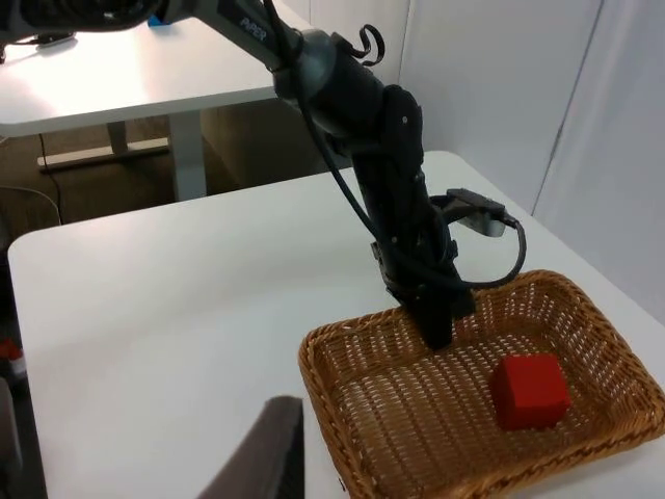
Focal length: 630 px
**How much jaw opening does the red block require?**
7.0 centimeters.

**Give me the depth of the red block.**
59.1 centimeters.

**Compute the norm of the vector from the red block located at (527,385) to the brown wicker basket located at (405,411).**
11.8 centimeters.

